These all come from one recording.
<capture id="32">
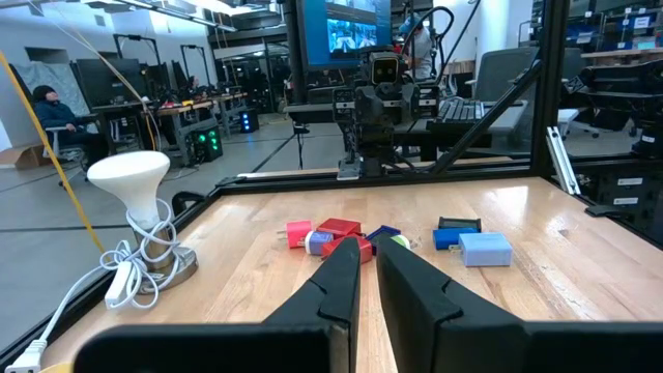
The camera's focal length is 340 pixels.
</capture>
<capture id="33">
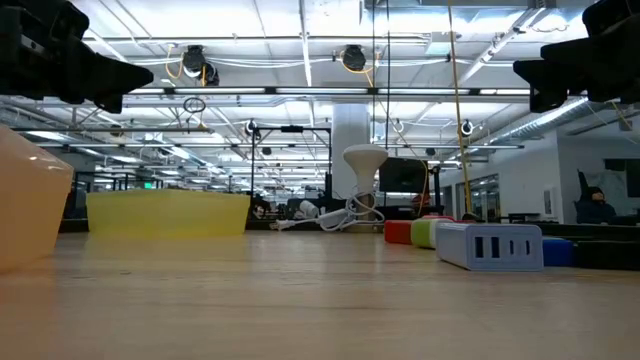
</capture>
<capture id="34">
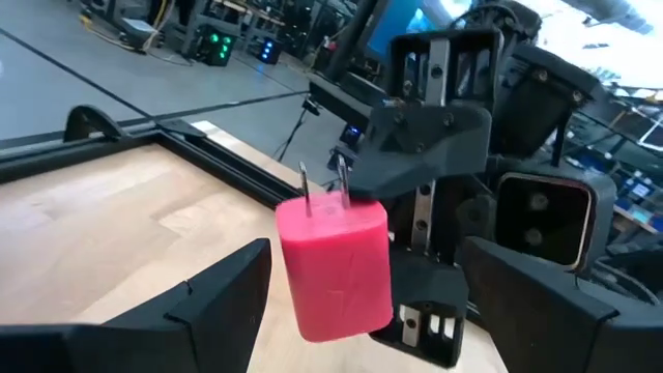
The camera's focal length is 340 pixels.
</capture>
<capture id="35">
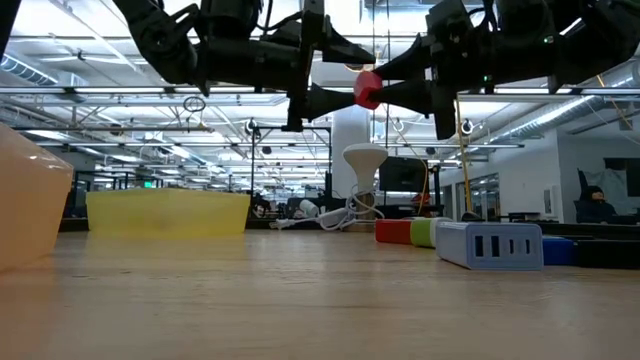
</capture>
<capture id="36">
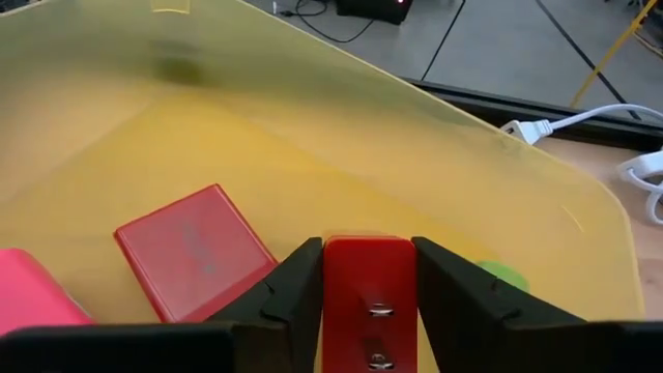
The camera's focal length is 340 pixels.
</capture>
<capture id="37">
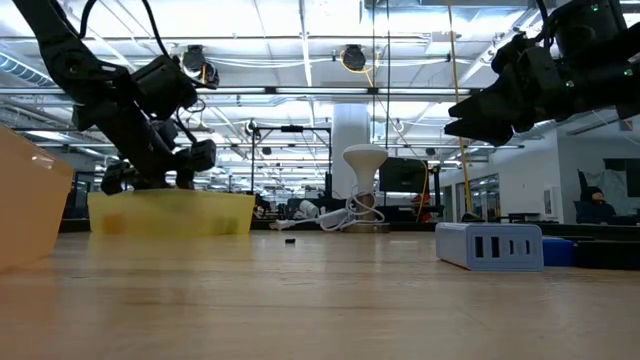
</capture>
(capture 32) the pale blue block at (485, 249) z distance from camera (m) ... 0.42
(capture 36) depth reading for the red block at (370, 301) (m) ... 0.09
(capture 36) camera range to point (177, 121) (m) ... 0.20
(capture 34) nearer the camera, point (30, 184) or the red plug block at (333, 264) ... red plug block at (333, 264)
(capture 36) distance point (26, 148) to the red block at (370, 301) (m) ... 0.17
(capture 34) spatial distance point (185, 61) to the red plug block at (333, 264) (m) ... 4.51
